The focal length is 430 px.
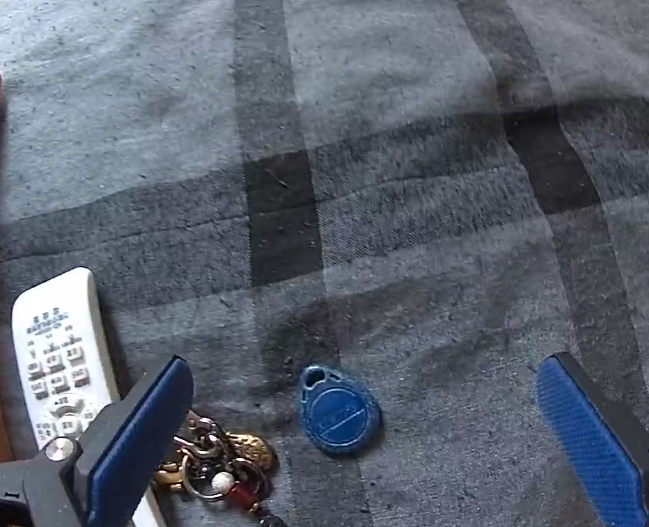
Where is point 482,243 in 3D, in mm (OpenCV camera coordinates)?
(58, -7, 152)

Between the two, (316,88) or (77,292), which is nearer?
(77,292)

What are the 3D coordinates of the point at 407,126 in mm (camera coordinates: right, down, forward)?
(33, -56, 168)

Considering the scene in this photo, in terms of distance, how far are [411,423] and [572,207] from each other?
10.5cm

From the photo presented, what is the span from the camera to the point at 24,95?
0.205 m

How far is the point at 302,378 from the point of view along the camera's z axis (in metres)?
0.149

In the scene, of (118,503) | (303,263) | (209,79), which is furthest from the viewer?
(209,79)

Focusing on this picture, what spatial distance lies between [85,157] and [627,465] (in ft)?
0.765

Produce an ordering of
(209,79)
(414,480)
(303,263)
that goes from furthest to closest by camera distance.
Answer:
(209,79) > (303,263) > (414,480)

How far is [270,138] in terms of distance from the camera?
0.175 metres

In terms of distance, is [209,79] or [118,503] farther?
[209,79]

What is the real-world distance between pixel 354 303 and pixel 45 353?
0.417ft

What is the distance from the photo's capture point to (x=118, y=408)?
86 mm

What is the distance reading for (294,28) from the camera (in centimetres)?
19.2

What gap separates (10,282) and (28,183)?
5.2 centimetres

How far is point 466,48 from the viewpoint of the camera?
0.176 m

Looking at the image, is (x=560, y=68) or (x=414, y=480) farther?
(x=560, y=68)

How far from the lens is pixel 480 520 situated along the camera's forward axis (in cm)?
12.5

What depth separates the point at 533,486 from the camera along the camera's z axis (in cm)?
12.5

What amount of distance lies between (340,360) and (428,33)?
6.08 inches

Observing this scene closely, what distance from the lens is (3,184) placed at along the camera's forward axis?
0.615ft

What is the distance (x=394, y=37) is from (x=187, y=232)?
0.130 metres

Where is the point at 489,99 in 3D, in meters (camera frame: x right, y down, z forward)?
(0.071, -0.071, 0.167)
